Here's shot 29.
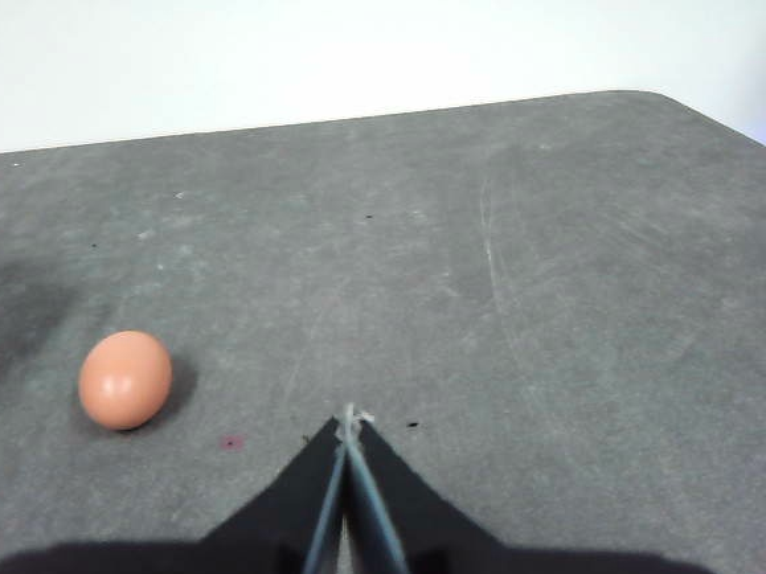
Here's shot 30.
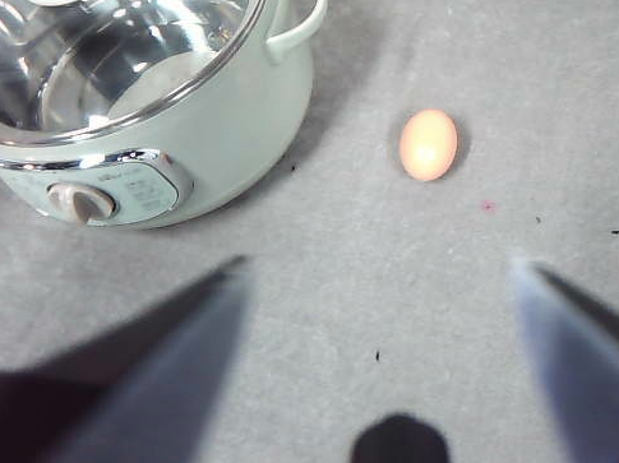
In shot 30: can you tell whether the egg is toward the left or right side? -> right
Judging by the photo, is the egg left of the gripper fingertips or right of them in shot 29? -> left
